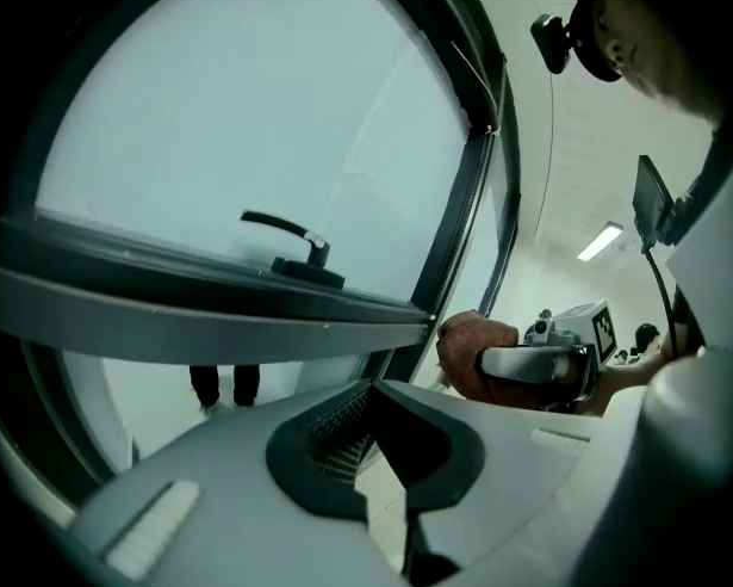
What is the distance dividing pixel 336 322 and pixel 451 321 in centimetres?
17.9

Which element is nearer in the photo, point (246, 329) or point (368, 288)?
point (246, 329)

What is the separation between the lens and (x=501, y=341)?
5.60 inches

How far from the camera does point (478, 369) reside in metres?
0.140

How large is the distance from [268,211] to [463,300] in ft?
3.477

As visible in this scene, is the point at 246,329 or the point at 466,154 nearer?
the point at 246,329

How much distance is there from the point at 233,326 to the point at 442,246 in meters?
0.574

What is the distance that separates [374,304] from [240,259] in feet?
0.802

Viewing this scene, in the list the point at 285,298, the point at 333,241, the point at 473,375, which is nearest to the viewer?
the point at 473,375

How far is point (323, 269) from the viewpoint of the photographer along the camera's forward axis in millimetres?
262

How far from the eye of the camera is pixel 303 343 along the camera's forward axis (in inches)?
9.86

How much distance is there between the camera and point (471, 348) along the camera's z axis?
0.151m

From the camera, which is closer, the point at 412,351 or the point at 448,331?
the point at 448,331

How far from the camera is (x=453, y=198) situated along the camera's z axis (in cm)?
53.4

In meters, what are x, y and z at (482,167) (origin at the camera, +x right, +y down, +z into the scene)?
(0.399, -0.442, 0.489)

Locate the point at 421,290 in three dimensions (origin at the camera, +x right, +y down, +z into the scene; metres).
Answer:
(0.178, -0.010, 0.570)

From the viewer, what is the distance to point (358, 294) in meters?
0.351

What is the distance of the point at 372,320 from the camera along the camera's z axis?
0.360 meters

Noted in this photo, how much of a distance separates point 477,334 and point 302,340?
22.3cm

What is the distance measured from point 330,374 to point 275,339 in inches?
11.57

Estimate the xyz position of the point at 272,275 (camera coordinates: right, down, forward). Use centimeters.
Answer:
(-12.2, -2.4, 21.9)

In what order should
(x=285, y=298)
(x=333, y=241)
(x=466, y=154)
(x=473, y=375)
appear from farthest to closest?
(x=466, y=154) > (x=333, y=241) > (x=285, y=298) > (x=473, y=375)

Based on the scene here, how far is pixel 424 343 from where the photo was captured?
0.578m
